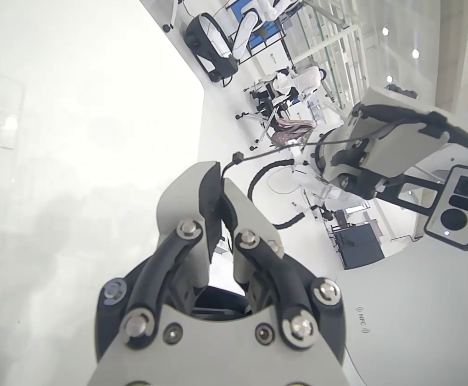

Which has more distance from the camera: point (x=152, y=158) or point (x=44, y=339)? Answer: Point (x=152, y=158).
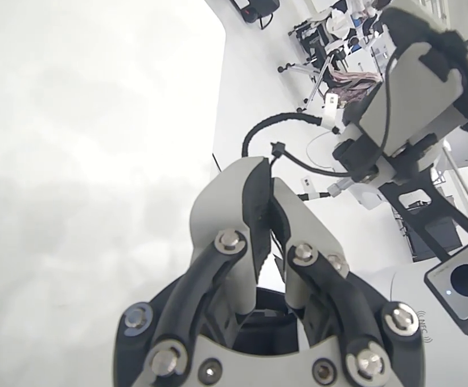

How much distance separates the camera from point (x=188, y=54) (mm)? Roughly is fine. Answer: About 428 mm.
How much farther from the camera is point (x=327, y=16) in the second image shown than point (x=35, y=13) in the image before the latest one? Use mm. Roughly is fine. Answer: 2834 mm.
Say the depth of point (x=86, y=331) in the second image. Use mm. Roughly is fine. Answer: About 212 mm.
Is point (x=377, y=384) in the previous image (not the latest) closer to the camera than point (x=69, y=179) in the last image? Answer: Nope.
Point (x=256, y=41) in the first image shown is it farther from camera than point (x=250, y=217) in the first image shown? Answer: Yep.
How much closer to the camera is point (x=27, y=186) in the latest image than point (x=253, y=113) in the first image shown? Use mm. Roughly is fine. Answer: 3174 mm.
